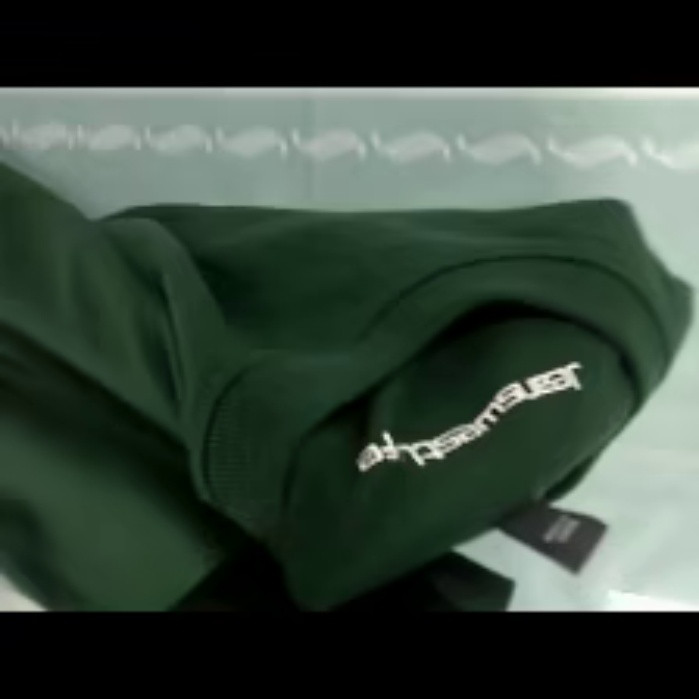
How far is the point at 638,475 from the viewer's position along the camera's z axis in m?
0.316

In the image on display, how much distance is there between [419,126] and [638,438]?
165 mm

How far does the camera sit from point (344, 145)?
0.316m

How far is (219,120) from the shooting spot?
0.330 metres

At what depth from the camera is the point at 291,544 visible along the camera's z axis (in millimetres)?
169

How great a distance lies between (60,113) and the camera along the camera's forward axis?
13.86 inches

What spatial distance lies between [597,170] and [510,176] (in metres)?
0.034

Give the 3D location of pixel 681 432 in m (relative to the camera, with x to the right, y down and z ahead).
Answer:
(0.161, 0.018, 0.305)

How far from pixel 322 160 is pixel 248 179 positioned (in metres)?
0.037

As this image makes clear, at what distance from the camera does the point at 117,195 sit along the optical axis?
0.355m

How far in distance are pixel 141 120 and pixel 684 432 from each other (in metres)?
0.282

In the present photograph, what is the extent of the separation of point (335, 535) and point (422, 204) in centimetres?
18.5

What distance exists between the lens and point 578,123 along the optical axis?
28.6 centimetres

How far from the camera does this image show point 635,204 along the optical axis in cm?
28.7

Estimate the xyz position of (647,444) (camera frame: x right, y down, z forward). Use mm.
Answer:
(149, 24, 311)

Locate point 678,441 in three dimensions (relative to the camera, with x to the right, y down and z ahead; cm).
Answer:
(16.0, 2.3, 30.6)

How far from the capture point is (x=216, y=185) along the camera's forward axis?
0.338 m

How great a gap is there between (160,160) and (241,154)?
4.2 cm
